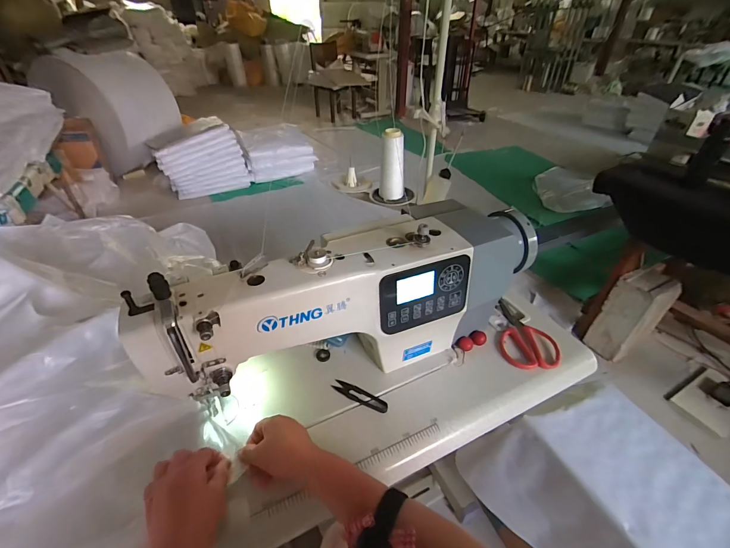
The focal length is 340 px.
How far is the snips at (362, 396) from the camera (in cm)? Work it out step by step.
Opposite edges: (332, 384), (386, 412)
Actual size parallel to the image plane ≈ 10.0 cm
Apparent size = sqrt((386 - 332)^2 + (412 - 384)^2) = 61 px
Depth = focal length * actual size / apparent size = 340 * 10.0 / 61 = 55.7 cm
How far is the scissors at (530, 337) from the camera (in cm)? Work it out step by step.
Opposite edges: (498, 307), (561, 358)
Actual size parallel to the image plane ≈ 15.8 cm
Apparent size = sqrt((561 - 498)^2 + (358 - 307)^2) = 81 px
Depth = focal length * actual size / apparent size = 340 * 15.8 / 81 = 66.3 cm
